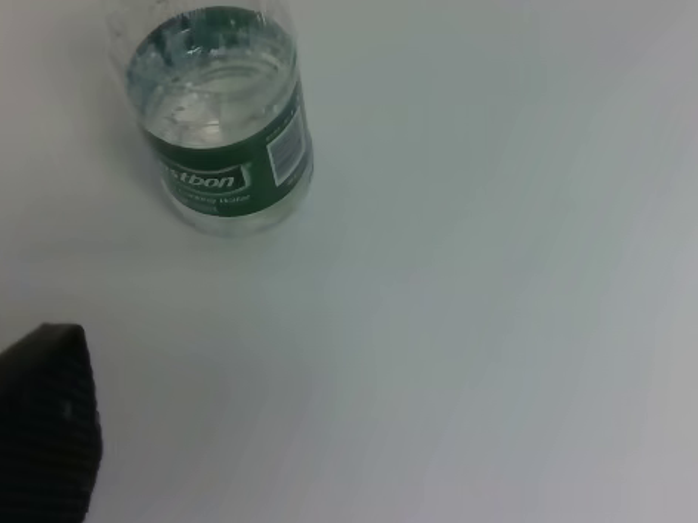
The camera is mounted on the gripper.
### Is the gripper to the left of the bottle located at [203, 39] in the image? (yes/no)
No

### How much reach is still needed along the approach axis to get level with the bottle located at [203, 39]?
164 mm along the approach axis.

